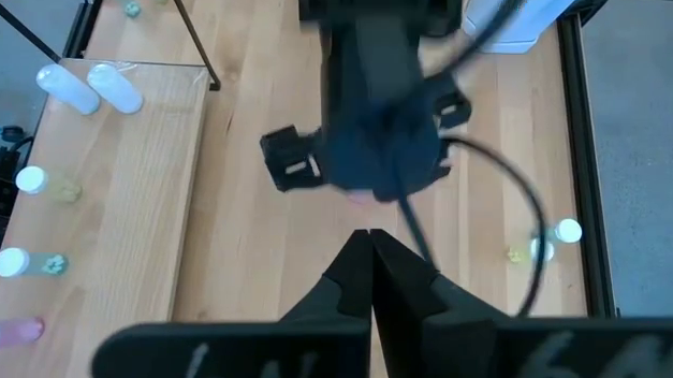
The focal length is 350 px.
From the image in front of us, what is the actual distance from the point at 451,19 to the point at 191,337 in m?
0.18

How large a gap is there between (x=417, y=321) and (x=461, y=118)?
27.4 centimetres

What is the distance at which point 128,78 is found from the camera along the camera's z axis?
448mm

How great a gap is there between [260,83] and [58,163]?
270 millimetres

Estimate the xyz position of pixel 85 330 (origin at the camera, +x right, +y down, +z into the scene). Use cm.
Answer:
(-26.8, 15.0, 36.8)

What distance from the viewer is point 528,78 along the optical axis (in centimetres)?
51.3

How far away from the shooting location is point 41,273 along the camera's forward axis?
1.199 feet

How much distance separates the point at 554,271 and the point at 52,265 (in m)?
0.59

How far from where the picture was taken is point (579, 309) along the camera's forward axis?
42.9 centimetres

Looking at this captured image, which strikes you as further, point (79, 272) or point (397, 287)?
point (79, 272)

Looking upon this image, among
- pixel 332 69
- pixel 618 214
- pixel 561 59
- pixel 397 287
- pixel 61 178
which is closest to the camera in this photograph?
pixel 397 287

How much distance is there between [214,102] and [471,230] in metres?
0.39

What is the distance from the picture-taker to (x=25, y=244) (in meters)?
0.39

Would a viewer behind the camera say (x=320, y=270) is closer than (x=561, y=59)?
Yes

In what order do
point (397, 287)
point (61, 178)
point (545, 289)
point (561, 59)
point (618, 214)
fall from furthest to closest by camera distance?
1. point (618, 214)
2. point (561, 59)
3. point (545, 289)
4. point (61, 178)
5. point (397, 287)

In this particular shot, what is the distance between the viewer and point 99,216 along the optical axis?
0.40m

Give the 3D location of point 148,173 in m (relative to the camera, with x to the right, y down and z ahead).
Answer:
(-0.226, -0.019, 0.417)

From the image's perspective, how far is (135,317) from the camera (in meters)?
0.37

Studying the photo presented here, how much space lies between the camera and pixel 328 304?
62 mm

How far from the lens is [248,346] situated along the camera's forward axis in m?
0.04

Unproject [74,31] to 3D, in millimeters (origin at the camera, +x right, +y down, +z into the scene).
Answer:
(-389, -234, 512)

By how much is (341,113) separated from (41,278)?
0.42 metres

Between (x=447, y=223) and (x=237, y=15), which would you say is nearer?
(x=447, y=223)
